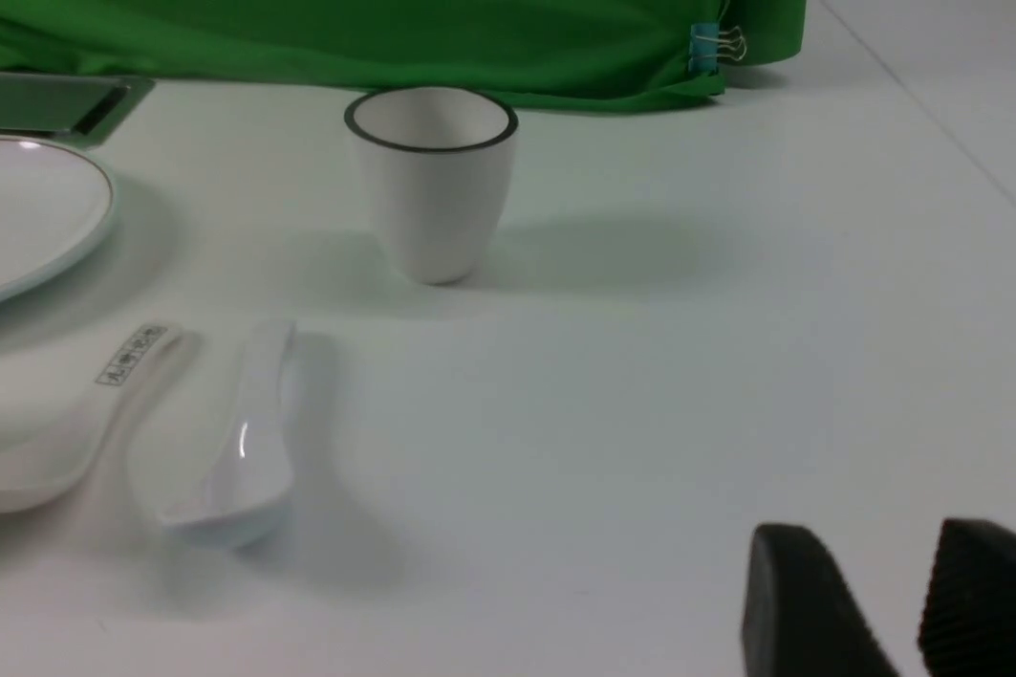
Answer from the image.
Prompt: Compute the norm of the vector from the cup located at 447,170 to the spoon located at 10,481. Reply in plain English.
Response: Around 200 mm.

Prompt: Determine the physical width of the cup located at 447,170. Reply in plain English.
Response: I'd say 69 mm.

